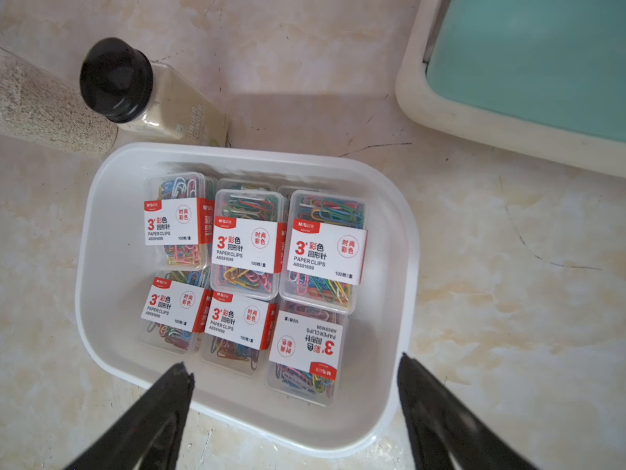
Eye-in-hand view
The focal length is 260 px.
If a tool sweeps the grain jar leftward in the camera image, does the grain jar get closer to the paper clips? no
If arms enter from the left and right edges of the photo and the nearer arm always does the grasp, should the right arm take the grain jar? no
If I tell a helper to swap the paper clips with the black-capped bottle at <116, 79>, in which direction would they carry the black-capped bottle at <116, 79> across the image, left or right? right
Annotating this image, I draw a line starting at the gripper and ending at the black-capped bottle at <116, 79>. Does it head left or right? left
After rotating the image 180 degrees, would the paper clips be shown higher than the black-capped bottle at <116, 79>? yes
